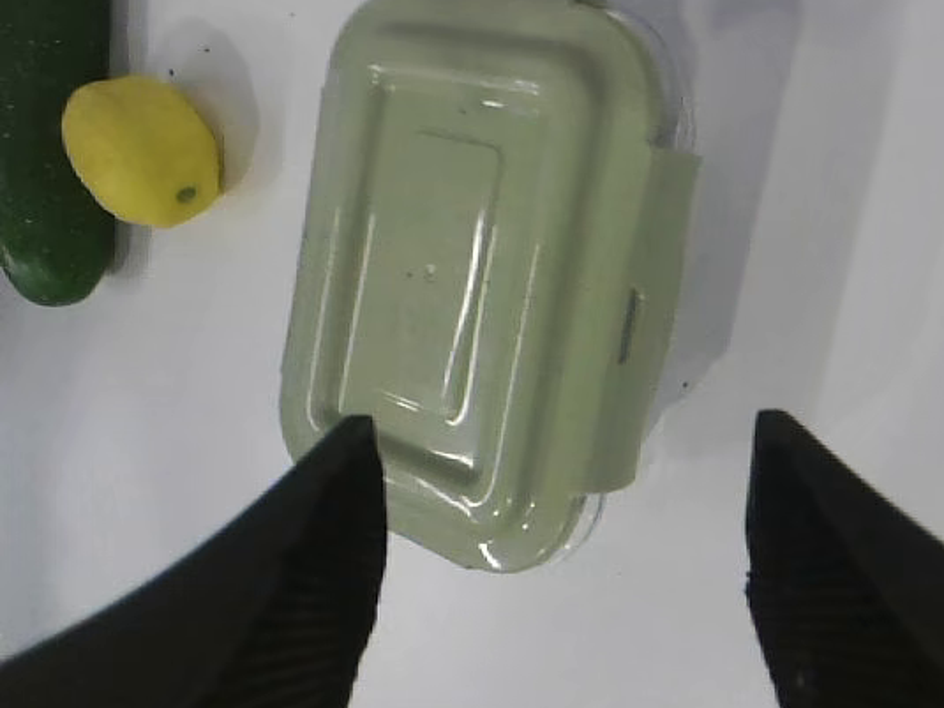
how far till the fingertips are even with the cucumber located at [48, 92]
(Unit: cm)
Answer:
25.4 centimeters ahead.
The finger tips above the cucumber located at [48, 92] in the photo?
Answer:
No.
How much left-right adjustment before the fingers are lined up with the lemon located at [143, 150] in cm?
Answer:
My estimate is 14.3 centimeters to the left.
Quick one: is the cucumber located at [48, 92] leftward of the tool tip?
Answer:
Yes
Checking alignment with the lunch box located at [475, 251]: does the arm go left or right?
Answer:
Hmm, left.
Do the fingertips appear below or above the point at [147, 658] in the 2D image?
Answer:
The fingertips appear above the point at [147, 658] in the 2D image.
